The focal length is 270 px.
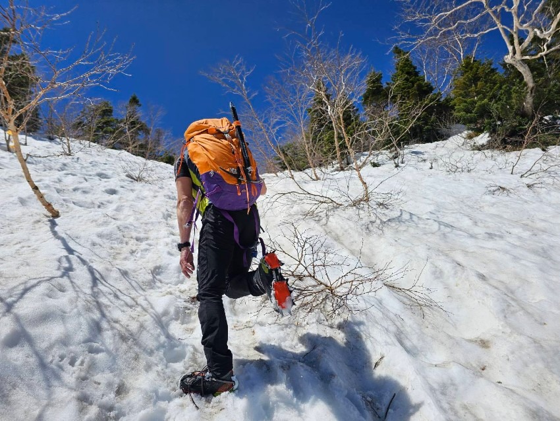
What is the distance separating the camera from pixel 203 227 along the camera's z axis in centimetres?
186

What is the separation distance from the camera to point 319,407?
5.47 ft

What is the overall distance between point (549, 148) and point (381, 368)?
10199 millimetres

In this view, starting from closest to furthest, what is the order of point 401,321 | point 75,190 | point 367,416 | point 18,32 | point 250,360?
1. point 367,416
2. point 250,360
3. point 401,321
4. point 18,32
5. point 75,190

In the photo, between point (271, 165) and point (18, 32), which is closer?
point (18, 32)

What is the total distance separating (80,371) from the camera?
159cm

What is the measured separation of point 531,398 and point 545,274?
1838 millimetres

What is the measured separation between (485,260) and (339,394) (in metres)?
2.62

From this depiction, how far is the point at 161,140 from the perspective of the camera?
20.0m

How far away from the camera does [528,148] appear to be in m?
8.94

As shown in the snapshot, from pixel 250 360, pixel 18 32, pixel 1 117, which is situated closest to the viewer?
pixel 250 360

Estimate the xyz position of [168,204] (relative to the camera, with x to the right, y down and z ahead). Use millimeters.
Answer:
(-2301, -130, 5676)

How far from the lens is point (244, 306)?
2707 millimetres

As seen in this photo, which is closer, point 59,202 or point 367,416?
point 367,416

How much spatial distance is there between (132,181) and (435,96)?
1504 centimetres

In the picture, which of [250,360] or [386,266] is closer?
[250,360]

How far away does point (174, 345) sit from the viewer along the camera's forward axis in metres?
2.10

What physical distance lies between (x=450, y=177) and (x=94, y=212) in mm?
7715

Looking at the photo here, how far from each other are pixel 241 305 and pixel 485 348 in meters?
2.09

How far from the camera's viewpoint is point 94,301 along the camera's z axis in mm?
2172

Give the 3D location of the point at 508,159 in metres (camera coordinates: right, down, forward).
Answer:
(6.74, -1.51, 8.09)

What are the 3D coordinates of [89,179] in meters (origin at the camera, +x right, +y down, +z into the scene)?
(-4.19, -0.69, 6.03)

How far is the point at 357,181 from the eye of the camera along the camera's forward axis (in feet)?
22.3
